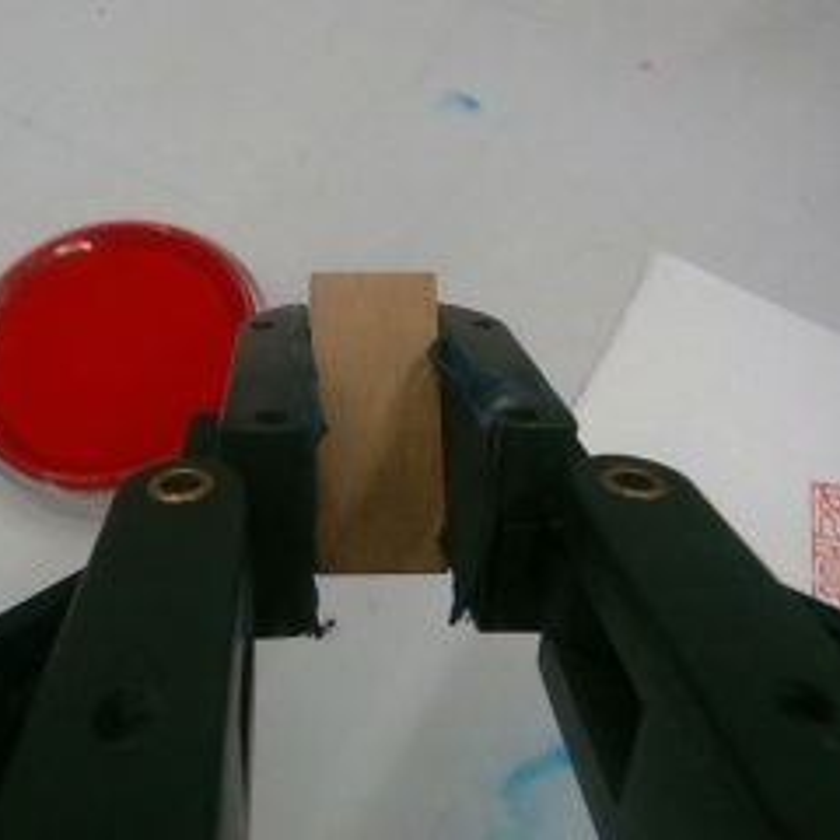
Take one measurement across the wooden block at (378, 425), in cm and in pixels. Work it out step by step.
True size ≈ 3.9 cm
Edges: (376, 273), (381, 571)
Size in the image = √((381 - 376)² + (571 - 273)²) = 298 px
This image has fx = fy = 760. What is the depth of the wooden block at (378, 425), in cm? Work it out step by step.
Depth = focal length · true size / size in the image = 760 · 3.9 / 298 = 9.9 cm
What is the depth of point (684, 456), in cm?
18.7
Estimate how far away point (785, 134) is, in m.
0.23
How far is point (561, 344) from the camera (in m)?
0.20
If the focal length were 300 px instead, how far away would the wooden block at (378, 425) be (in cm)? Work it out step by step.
Depth = focal length · true size / size in the image = 300 · 3.9 / 298 = 3.9 cm
